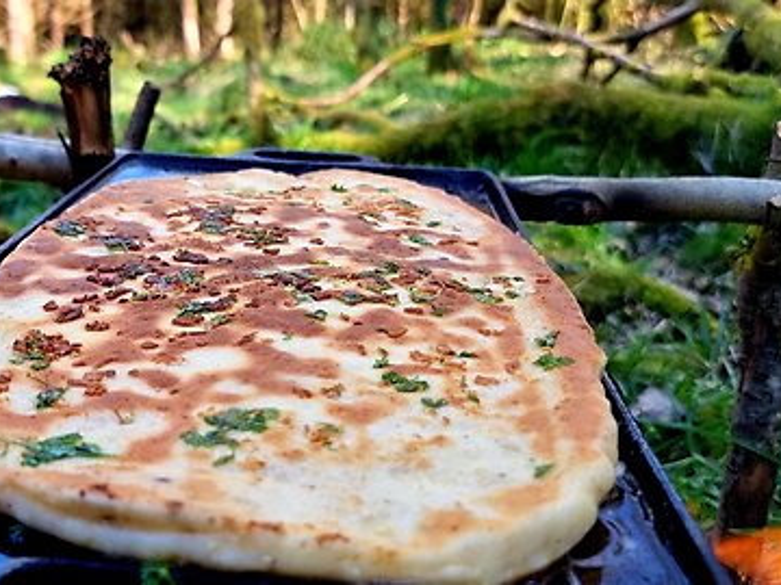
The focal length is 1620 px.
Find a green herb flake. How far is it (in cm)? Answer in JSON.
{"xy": [59, 449], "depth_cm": 52.1}
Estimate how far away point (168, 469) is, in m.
0.512
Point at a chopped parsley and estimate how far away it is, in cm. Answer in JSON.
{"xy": [231, 427], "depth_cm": 53.4}
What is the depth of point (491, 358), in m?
0.581
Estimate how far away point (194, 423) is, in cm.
53.7
